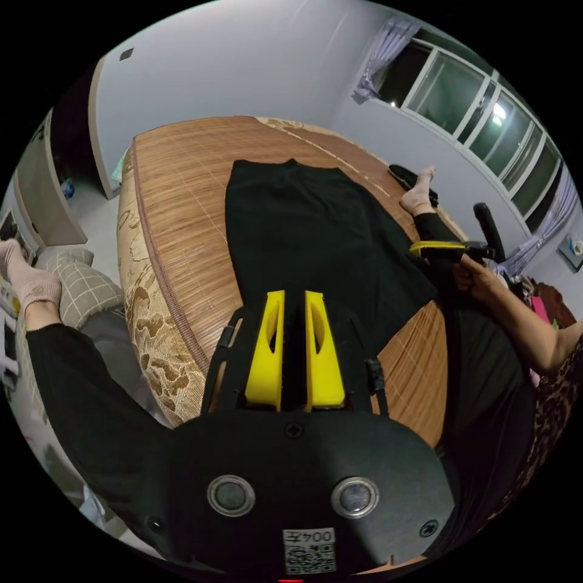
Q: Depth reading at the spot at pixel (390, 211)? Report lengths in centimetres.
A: 76.5
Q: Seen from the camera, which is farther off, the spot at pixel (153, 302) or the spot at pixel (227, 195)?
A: spot at pixel (227, 195)
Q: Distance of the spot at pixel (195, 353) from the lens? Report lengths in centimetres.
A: 25.9
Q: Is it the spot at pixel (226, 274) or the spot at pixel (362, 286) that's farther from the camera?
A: spot at pixel (362, 286)
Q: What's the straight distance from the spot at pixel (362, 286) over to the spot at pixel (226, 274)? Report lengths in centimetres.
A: 33.8
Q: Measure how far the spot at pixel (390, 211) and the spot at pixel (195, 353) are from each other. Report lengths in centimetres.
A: 101.8
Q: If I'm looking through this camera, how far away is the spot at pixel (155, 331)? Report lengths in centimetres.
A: 26.2
